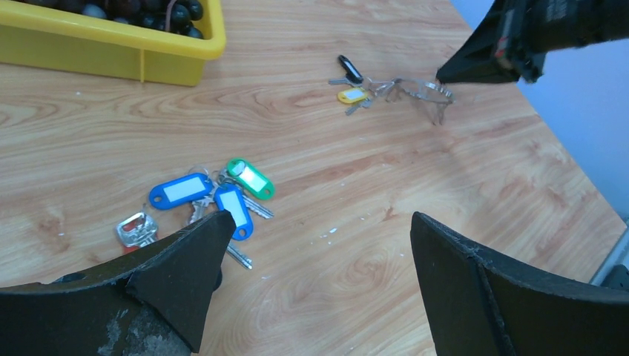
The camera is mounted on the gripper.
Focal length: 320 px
If pixel size alone were used to judge real size, would that method overestimate or underestimate the yellow-tagged key at <354, 94> relative to the silver key at <236, 252>?
(A) underestimate
(B) overestimate
(A) underestimate
To shift a digital zoom from framing the silver key at <236, 252> to framing the yellow-tagged key at <354, 94>, which horizontal direction must the view pan in the image, left or right?
(A) left
(B) right
(B) right
If the camera were focused on the silver key at <236, 252>, would switching to the yellow-tagged key at <354, 94> mean focusing farther away?
(A) yes
(B) no
(A) yes
To tow the yellow-tagged key at <354, 94> over to the silver key at <236, 252>, which way should the robot drag it, right or left?
(A) right
(B) left
(B) left
